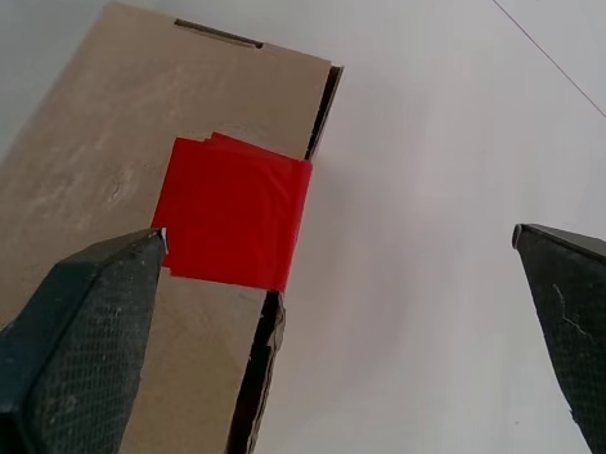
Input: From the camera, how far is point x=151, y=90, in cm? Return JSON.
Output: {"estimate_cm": 16.0}
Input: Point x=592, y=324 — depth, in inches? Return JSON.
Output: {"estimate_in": 2.9}
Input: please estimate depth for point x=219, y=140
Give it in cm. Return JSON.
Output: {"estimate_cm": 15.2}
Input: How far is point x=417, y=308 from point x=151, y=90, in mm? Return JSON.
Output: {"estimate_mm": 125}
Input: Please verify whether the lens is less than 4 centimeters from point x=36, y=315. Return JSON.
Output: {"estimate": false}
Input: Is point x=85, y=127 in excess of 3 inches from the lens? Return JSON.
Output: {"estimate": true}
